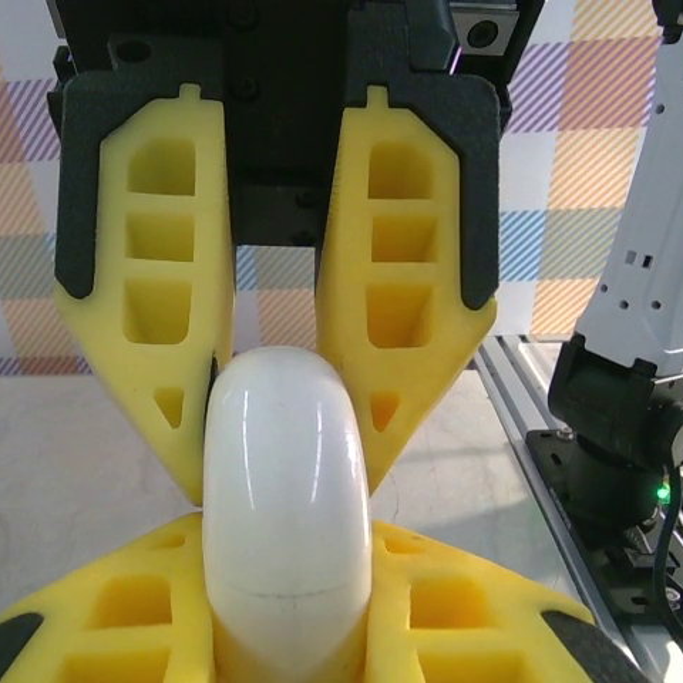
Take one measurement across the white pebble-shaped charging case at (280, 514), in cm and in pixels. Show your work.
Physical size ≈ 1.9 cm
Opposite edges: (204, 514), (369, 514)
Size in the image = 369 − 204 = 165 px
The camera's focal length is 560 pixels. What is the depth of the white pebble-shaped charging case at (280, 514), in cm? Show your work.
Depth = focal length × physical size ÷ size in the image = 560 × 1.9 ÷ 165 = 6.4 cm
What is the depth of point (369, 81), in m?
0.093
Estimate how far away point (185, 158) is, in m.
0.093
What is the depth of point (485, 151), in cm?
9.3
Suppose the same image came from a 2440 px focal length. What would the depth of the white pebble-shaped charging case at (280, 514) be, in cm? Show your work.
Depth = focal length × physical size ÷ size in the image = 2440 × 1.9 ÷ 165 = 28.1 cm
